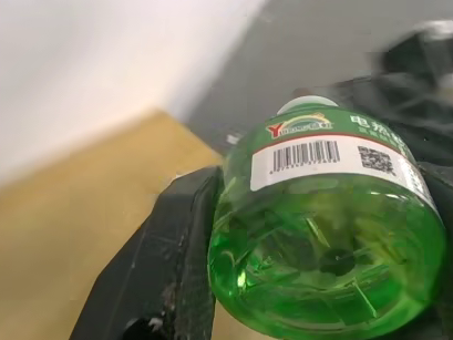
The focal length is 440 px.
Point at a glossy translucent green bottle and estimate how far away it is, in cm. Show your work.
Location: (327, 234)
Opposite edges: (216, 204), (445, 242)
Apparent size = sqrt((445 - 216)^2 + (242 - 204)^2) = 232 px
Actual size: about 4.2 cm
Depth = focal length * actual size / apparent size = 440 * 4.2 / 232 = 8.0 cm
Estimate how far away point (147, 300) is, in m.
0.059
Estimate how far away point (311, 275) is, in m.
0.083
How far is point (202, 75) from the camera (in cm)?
66.7
